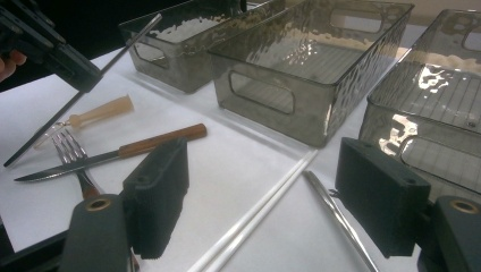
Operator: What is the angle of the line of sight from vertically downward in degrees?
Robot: 48
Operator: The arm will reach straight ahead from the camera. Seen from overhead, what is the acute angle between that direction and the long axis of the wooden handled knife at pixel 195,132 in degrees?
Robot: 76
